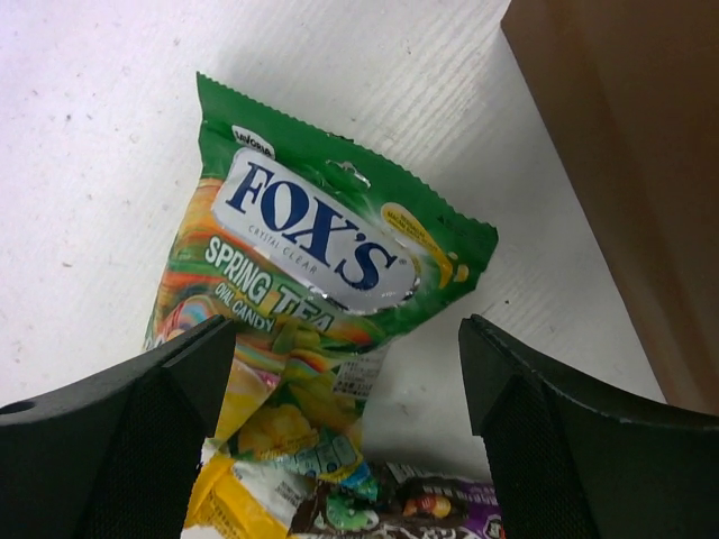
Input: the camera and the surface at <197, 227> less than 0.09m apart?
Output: No
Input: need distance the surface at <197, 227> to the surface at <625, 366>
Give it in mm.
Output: 197
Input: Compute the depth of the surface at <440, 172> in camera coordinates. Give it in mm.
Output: 188
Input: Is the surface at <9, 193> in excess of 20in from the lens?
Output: No
